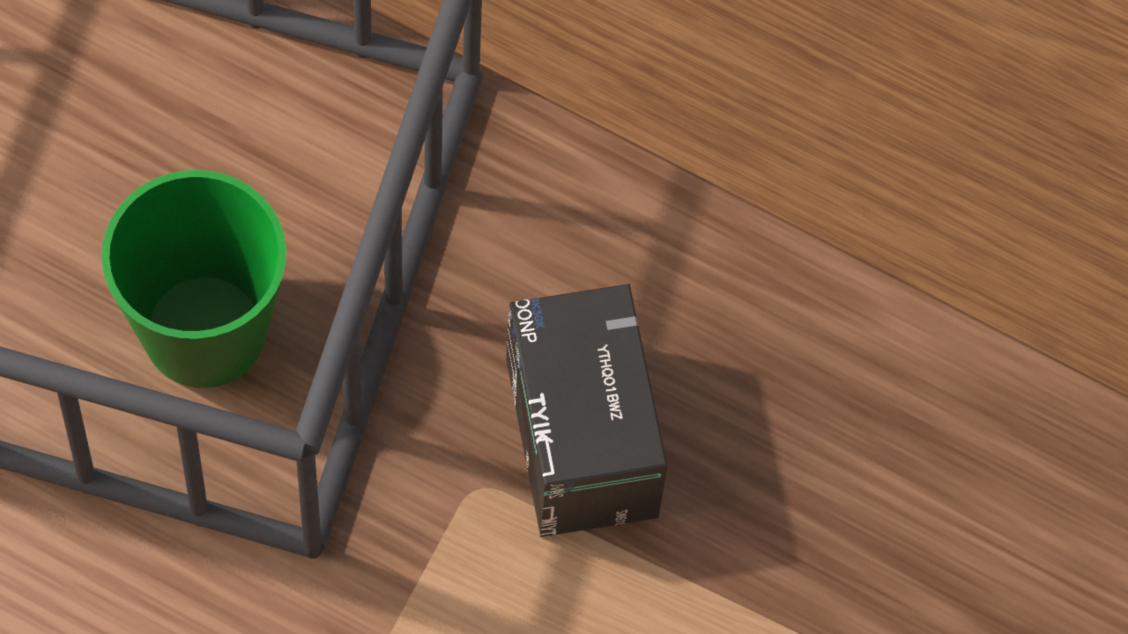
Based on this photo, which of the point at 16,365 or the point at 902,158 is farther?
the point at 902,158

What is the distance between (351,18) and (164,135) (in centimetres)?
9.3

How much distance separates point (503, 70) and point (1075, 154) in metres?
0.360

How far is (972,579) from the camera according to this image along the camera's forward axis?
4.928 ft

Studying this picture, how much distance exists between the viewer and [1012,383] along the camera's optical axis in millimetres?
1535

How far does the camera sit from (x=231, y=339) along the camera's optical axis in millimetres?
1460

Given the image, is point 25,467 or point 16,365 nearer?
point 16,365

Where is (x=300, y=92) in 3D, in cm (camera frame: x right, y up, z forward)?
(-10.9, 9.2, 157.3)

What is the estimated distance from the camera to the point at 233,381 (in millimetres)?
1523

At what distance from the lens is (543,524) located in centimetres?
148.7

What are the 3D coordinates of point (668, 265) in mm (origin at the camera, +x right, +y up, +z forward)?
(42, 21, 1549)

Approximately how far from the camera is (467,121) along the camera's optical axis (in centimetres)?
156.2

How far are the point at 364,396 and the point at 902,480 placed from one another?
216mm

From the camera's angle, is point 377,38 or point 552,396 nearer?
point 552,396

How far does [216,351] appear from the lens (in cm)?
147.0

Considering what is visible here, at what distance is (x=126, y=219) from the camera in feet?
4.822

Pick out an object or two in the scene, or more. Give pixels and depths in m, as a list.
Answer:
- cup (196, 273): 1.532 m

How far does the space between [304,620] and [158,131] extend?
0.719ft
